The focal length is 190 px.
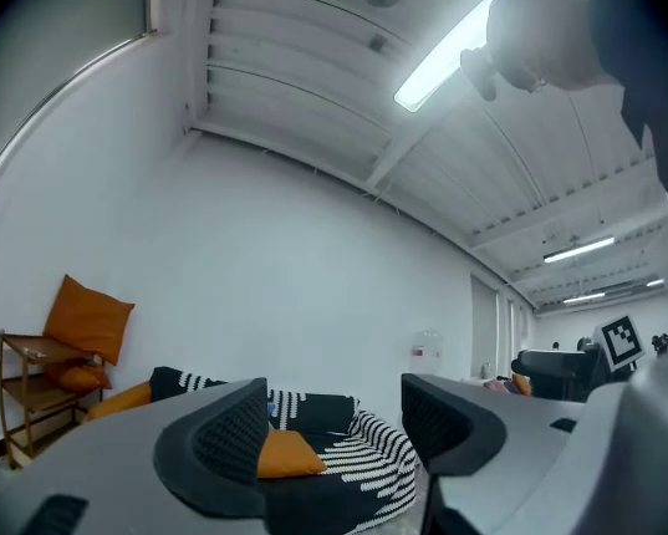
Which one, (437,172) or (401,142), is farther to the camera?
(437,172)

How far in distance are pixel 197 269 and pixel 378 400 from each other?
1.834 meters

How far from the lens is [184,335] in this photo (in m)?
1.045

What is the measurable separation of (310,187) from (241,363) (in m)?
1.683

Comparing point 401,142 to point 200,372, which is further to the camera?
point 401,142

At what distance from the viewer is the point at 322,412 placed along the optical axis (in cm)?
113.7

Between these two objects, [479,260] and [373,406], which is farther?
[479,260]

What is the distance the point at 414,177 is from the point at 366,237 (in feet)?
2.843

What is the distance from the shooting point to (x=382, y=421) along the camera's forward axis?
106.1cm

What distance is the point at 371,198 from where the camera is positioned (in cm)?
210.3

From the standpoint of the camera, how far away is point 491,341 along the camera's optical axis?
246.3 centimetres

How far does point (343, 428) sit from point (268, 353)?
810 mm

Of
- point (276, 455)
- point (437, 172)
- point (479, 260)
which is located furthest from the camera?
point (479, 260)

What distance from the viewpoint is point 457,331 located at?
205.6 centimetres

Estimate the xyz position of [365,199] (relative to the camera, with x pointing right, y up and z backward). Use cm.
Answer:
(34.9, 77.8, -208.8)

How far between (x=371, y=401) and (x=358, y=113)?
2.498 m

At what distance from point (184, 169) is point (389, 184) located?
2.010 meters

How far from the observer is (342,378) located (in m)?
1.356

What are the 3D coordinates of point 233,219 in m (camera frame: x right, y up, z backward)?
(-0.822, 0.404, -1.438)

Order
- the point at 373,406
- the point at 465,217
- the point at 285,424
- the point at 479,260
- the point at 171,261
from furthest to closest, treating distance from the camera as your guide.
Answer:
the point at 479,260, the point at 465,217, the point at 373,406, the point at 171,261, the point at 285,424

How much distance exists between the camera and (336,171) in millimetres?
1814

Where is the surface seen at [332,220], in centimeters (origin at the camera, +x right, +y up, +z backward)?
(-1.3, 45.4, -181.3)

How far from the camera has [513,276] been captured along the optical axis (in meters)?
2.953
